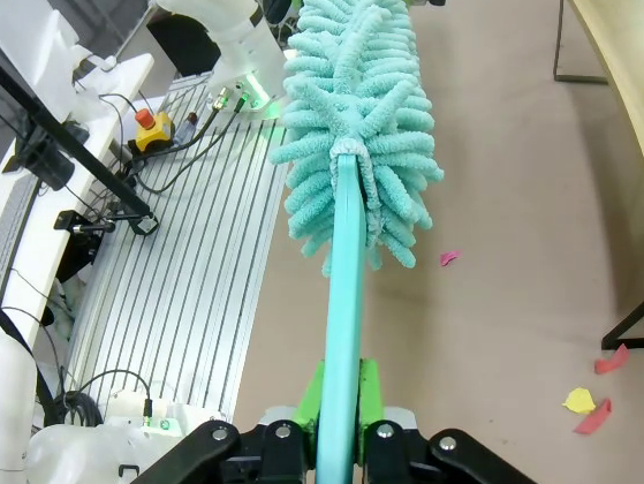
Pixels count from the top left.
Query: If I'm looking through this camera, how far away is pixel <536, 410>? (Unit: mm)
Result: 333 millimeters
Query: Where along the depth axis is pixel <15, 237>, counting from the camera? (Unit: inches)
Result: 33.1 inches
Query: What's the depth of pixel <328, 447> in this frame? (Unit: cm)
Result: 10.1 centimeters
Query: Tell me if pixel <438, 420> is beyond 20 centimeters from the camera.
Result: yes
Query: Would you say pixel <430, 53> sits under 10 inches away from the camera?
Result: no
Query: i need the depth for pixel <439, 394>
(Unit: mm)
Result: 380 millimeters
